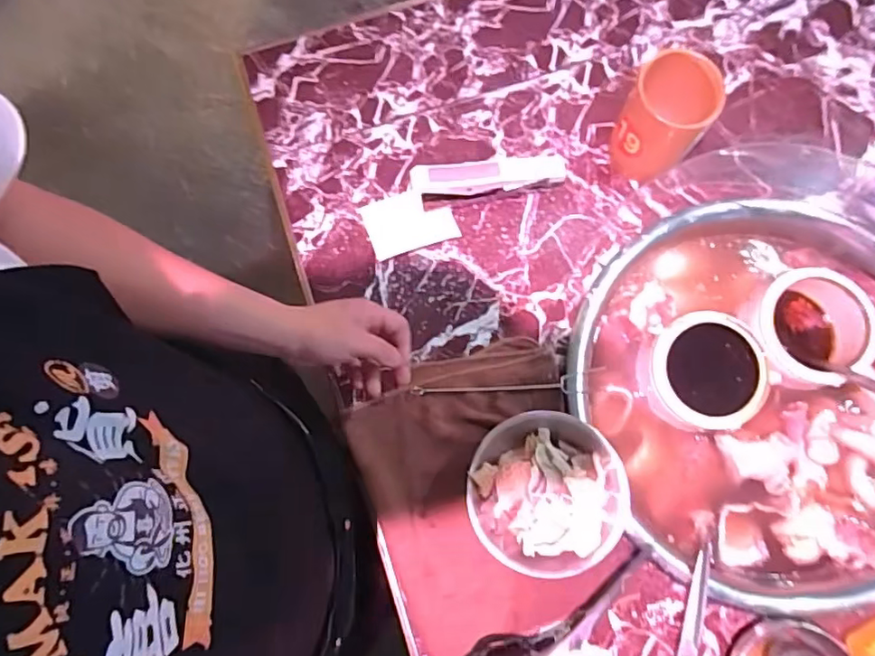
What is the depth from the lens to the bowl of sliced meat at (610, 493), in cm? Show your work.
Edge pixels: (548, 410), (548, 579)
Real span parallel to the image plane: about 16.8 cm
Span in the image = 579 - 410 = 169 px
Focal length: about 570 px
Depth = focal length * real span / span in the image = 570 * 16.8 / 169 = 56.7 cm
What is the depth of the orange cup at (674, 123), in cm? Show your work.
Edge pixels: (698, 52), (638, 182)
Real span parallel to the image plane: about 15.2 cm
Span in the image = sqrt((698 - 638)^2 + (182 - 52)^2) = 143 px
Depth = focal length * real span / span in the image = 570 * 15.2 / 143 = 60.6 cm
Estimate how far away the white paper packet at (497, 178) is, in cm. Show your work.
Edge pixels: (409, 184), (565, 168)
Real span parallel to the image plane: about 17.7 cm
Span in the image = sqrt((565 - 409)^2 + (184 - 168)^2) = 157 px
Depth = focal length * real span / span in the image = 570 * 17.7 / 157 = 64.3 cm
